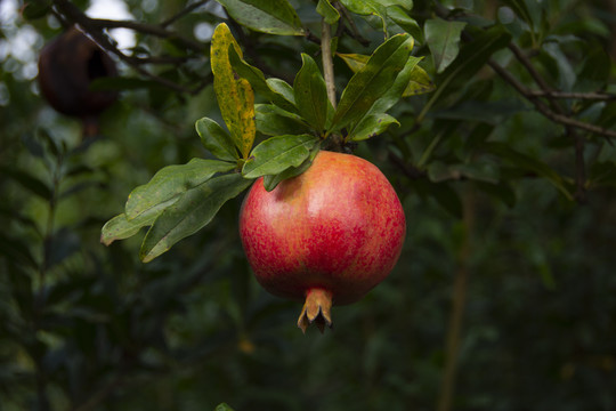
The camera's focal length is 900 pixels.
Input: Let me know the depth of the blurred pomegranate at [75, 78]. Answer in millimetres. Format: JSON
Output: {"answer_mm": 740}
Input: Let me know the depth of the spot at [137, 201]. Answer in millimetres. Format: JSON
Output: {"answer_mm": 456}
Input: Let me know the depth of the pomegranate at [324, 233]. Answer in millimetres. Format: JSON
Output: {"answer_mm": 443}
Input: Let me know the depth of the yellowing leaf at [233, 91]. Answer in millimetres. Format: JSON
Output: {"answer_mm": 464}
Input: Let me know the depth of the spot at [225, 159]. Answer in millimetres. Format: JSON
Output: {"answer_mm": 483}
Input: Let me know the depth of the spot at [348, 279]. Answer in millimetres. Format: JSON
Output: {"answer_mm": 456}
